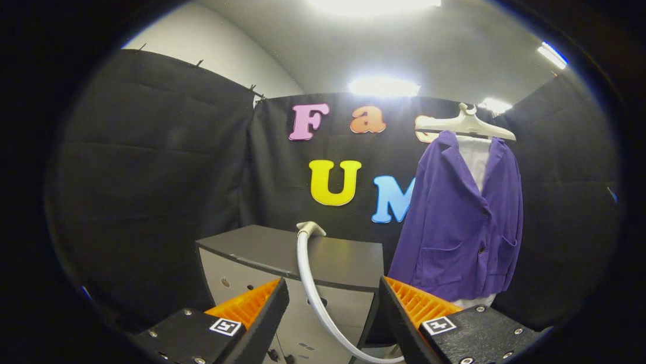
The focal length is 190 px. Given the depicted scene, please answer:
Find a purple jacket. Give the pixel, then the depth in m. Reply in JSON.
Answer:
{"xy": [464, 227], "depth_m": 0.430}

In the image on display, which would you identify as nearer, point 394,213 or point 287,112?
point 394,213

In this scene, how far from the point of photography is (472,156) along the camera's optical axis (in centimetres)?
46.6

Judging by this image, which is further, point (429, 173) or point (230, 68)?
point (230, 68)

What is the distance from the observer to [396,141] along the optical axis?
43.95 inches

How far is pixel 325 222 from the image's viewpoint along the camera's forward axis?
115.3cm

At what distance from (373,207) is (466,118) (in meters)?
0.765

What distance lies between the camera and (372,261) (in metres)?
0.453

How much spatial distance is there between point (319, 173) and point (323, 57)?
2091mm

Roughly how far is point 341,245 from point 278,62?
275.8 cm

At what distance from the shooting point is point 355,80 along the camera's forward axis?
2692mm

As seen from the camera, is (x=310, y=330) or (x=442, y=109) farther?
(x=442, y=109)

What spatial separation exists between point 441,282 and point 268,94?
92.96 inches

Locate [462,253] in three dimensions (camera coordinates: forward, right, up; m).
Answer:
(0.411, 0.402, -0.227)

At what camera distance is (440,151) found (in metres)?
0.499

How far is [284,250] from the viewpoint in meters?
0.507

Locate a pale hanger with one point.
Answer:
[466,125]

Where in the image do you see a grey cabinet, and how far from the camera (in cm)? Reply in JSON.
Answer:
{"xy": [328, 262], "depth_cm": 44.6}

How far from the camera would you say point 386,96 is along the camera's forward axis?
47.08 inches

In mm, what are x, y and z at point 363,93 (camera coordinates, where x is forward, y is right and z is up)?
(1244, 279, 738)
